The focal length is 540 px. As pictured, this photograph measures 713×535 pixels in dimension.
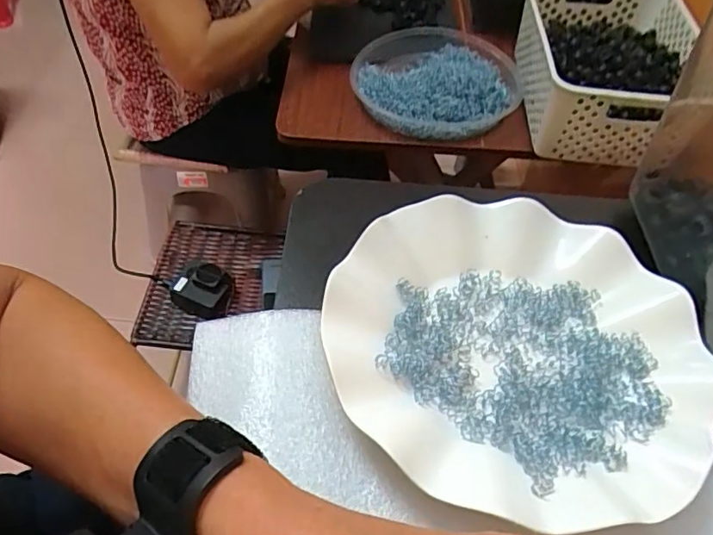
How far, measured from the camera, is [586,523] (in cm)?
21.7

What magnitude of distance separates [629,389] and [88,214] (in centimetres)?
173.5

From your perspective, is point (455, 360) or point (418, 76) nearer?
point (455, 360)

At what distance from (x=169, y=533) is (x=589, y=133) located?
0.691 m

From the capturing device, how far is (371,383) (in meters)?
0.255

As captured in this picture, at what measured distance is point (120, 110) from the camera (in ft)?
3.047

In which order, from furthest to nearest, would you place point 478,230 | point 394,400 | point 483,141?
1. point 483,141
2. point 478,230
3. point 394,400

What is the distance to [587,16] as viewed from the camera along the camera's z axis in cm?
91.7

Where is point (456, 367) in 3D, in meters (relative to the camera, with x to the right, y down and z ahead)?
(0.050, 0.051, 0.277)

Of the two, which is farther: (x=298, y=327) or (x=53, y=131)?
(x=53, y=131)

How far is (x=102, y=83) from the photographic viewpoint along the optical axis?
35.73 inches

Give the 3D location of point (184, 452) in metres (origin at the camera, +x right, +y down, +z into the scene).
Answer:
(-0.063, 0.068, 0.190)

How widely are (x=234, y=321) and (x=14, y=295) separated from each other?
0.382 ft

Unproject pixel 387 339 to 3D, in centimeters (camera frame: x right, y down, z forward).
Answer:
(1.5, 3.7, 27.8)

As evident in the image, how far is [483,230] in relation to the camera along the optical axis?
33.1cm

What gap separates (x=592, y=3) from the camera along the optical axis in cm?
90.2

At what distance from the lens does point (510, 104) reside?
31.44 inches

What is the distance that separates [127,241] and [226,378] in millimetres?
990

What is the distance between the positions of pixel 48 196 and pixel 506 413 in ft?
5.774

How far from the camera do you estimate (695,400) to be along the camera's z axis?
10.31 inches

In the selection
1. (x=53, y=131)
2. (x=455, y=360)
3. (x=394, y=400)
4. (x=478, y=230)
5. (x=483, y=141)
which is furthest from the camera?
(x=53, y=131)

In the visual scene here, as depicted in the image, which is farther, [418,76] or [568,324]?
[418,76]

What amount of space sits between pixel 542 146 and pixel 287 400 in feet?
1.958
